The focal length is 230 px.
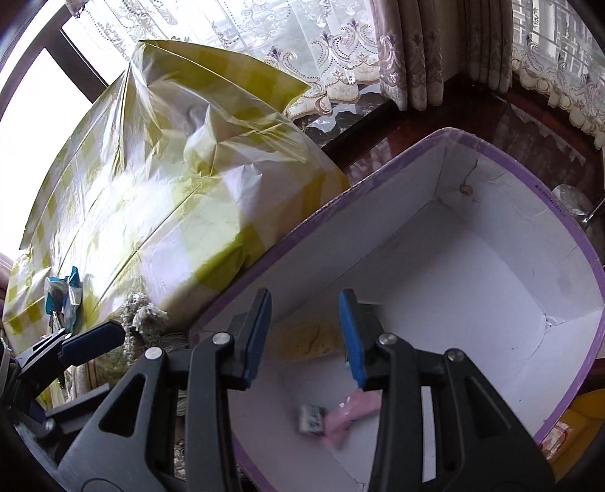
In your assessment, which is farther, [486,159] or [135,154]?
[135,154]

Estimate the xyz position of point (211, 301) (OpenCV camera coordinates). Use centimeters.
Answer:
(-7.4, 5.1, 16.7)

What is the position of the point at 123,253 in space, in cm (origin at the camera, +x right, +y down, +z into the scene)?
(-20.3, 2.0, 20.1)

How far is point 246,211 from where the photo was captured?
15.7cm

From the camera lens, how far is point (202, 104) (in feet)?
0.575

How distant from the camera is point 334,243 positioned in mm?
203

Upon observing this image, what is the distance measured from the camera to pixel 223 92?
206 mm

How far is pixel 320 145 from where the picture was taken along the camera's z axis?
35.89 inches

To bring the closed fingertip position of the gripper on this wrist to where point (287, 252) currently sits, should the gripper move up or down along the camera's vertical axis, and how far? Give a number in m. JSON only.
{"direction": "up", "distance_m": 0.024}

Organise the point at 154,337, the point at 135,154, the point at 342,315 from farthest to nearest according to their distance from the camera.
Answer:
the point at 135,154
the point at 154,337
the point at 342,315

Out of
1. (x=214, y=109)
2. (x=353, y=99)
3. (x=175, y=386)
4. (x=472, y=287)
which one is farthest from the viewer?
(x=353, y=99)

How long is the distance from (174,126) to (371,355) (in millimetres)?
262

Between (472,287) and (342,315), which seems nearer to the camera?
(342,315)

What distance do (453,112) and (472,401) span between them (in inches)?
52.64

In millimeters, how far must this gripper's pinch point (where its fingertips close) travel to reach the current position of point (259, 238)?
58

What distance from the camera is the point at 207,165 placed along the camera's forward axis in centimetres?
18.7

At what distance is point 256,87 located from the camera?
35.1 cm

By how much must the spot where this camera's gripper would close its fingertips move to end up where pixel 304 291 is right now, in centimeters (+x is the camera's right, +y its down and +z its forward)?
(-0.3, 2.1, 10.7)

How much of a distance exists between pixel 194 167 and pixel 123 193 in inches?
6.99

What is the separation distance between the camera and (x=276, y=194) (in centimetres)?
16.8

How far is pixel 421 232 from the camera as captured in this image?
24.9 cm

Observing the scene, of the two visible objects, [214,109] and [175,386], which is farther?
[214,109]

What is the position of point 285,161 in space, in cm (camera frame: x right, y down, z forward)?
(-1.7, -6.1, 18.5)

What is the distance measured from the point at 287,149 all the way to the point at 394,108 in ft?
3.215

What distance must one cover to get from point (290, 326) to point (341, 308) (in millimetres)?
155

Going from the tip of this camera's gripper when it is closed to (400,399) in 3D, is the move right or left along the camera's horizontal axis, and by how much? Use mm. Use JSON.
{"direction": "right", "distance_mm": 25}
